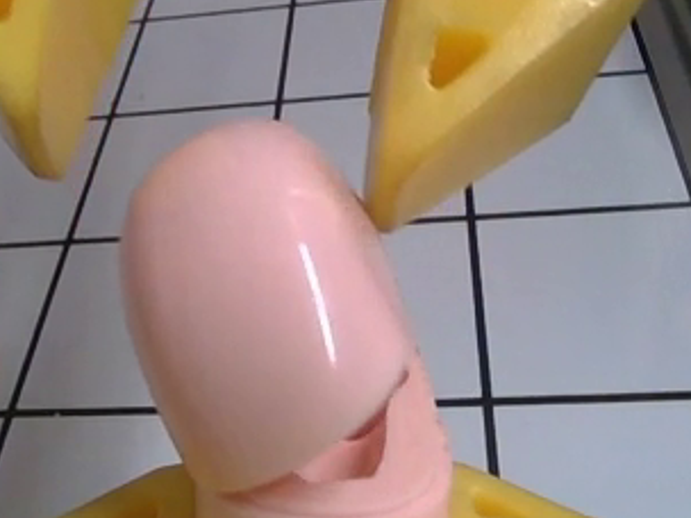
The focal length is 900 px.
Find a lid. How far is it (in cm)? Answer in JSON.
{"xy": [264, 314], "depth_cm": 6.4}
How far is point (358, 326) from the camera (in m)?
0.07
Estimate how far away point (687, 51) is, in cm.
49.0
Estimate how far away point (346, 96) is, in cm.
50.2
